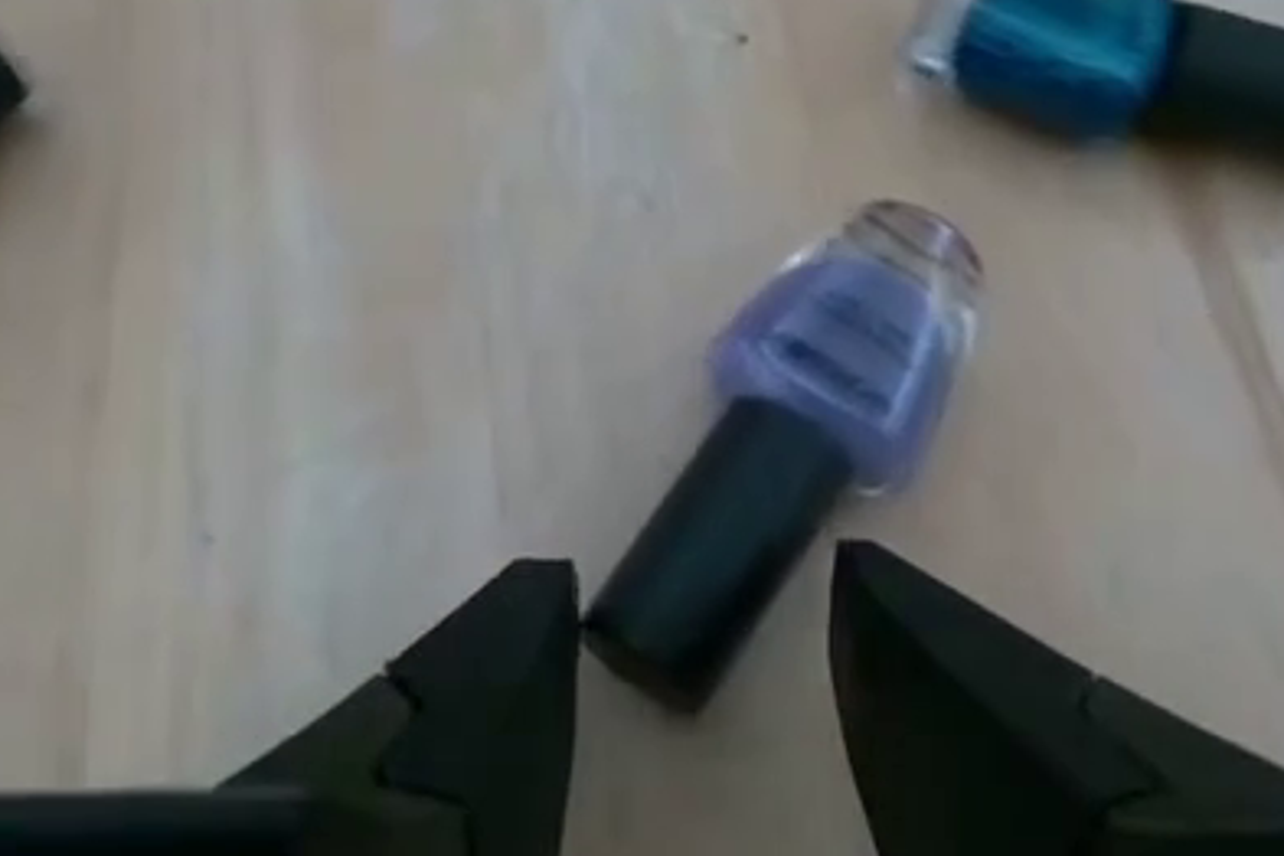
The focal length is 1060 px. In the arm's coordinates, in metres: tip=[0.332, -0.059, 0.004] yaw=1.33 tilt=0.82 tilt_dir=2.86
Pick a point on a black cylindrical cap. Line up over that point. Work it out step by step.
Black cylindrical cap: pixel (697, 579)
Going straight down, the gripper lands at: (698, 578)
Error right in the picture ≈ 0.000 m
Error up in the picture ≈ -0.001 m
Picture right, in the arm's axes = (cos(yaw), sin(yaw)) = (cos(1.33), sin(1.33)) = (0.238, 0.971)
Picture up, in the arm's axes = (-sin(yaw), cos(yaw)) = (-0.971, 0.238)
Move = error right × picture right + error up × picture up = 0.000 × (0.238, 0.971) + (-0.001) × (-0.971, 0.238) = (0.001, 0.000) m
Goal = tip + move = (0.332, -0.059) + (0.001, 0.000) = (0.333, -0.059) m
Length of the move = √(0.001² + 0.000²) = 0.001 m
Lined up before moving (within 0.02 m)? 0.001 < 0.02, so yes
